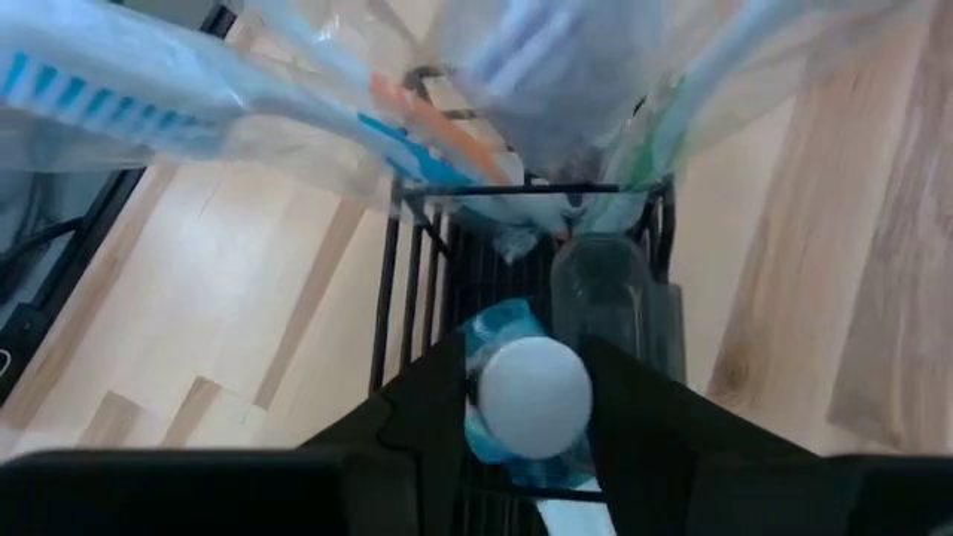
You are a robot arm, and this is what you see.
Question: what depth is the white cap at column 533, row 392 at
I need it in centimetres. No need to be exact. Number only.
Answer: 9

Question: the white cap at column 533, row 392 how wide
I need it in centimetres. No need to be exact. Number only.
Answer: 2

